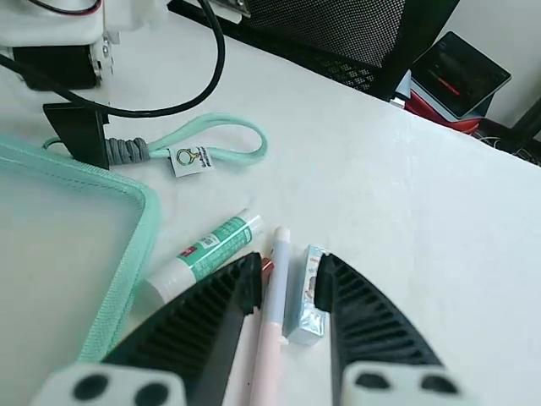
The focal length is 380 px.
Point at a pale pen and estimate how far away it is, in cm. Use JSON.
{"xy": [272, 314], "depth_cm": 21.6}
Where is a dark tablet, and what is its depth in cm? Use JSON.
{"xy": [461, 73], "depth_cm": 124.9}
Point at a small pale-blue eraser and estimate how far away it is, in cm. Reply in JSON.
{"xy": [304, 296], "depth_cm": 21.9}
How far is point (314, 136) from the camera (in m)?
0.358
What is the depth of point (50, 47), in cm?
18.1
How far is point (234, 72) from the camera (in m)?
0.386
